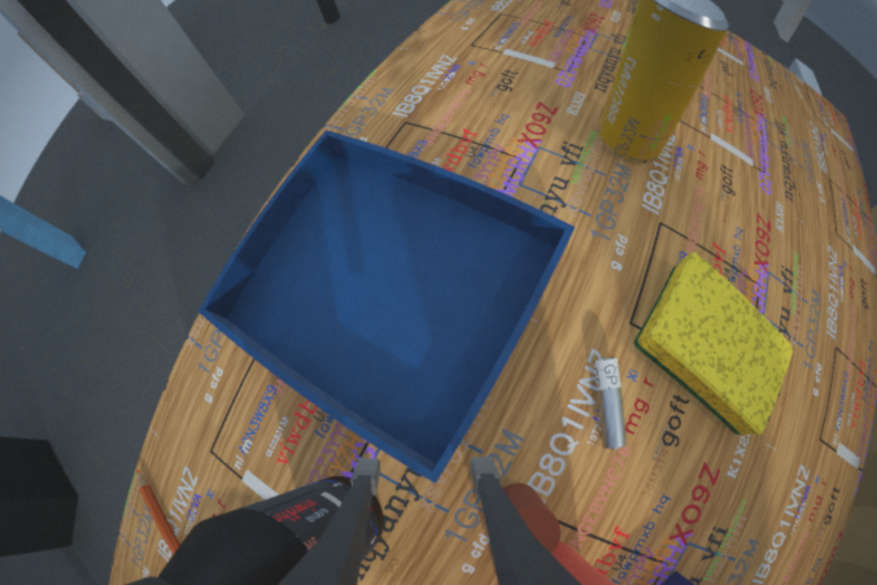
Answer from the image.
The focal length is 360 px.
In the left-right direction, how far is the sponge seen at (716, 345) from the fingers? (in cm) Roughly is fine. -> From here, 17 cm to the right.
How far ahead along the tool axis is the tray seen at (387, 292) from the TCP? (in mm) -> 83 mm in the pointing direction.
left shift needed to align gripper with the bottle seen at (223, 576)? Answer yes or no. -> yes
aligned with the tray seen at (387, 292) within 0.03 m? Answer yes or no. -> no
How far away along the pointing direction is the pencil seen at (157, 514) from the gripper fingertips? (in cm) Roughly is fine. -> It's 4 cm.
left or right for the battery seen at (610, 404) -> Should be right.
